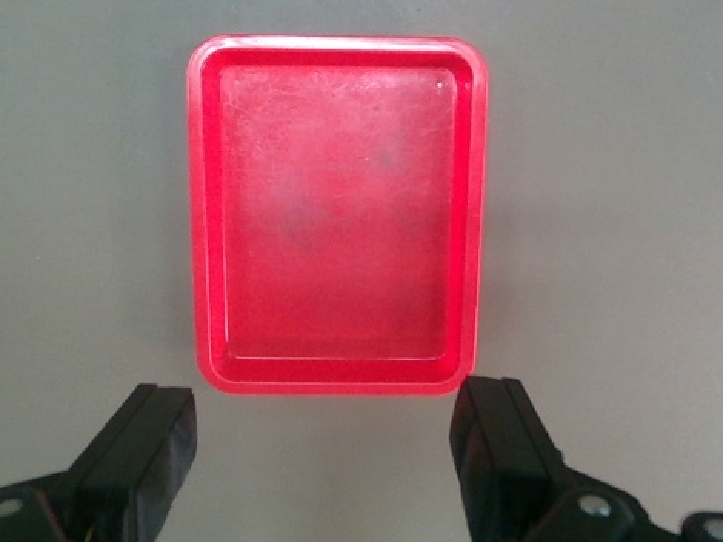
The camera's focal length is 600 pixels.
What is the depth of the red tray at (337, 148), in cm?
55.8
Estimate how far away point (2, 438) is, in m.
0.607
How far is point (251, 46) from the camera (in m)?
0.521
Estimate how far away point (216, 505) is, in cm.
62.1
